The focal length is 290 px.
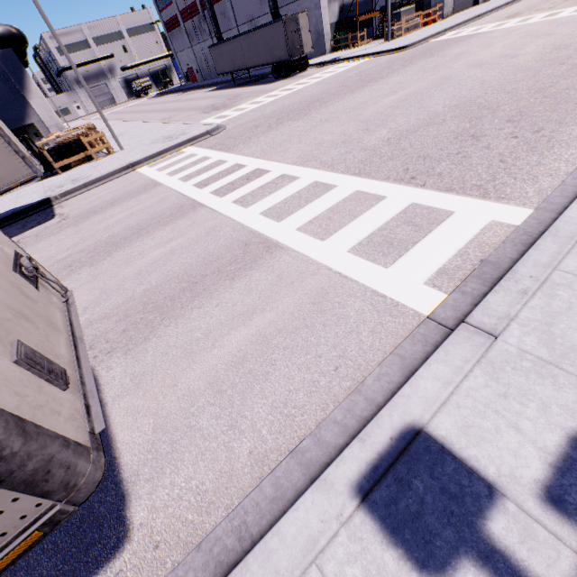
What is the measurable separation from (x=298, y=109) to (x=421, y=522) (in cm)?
1659

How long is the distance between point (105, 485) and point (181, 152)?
1416cm

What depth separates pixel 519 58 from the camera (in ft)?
38.1

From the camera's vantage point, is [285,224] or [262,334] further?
[285,224]

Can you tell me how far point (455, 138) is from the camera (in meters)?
7.33

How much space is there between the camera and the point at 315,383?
129 inches

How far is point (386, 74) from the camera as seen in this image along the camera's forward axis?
1596cm

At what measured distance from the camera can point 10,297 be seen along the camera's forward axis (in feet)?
6.58

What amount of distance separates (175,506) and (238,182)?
26.5 ft

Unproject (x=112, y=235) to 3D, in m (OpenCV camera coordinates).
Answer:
(-4.94, -1.48, 8.09)

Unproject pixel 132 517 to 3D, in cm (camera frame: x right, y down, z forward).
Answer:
(-146, 215, 271)

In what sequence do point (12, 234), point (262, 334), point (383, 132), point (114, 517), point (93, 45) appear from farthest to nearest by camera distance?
1. point (93, 45)
2. point (12, 234)
3. point (383, 132)
4. point (262, 334)
5. point (114, 517)

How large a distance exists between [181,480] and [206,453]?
0.31 meters

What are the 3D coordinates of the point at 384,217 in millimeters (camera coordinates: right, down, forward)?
(1808, -1333, 5434)

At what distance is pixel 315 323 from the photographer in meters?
3.93

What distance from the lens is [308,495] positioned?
2.26 m

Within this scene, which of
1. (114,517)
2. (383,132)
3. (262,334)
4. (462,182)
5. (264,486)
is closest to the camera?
(264,486)

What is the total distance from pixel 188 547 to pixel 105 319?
401 centimetres

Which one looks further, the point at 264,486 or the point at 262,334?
the point at 262,334

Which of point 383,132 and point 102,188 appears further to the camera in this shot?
point 102,188

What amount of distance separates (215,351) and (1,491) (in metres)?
2.77

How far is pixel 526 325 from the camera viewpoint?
114 inches

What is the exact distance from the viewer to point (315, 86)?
742 inches
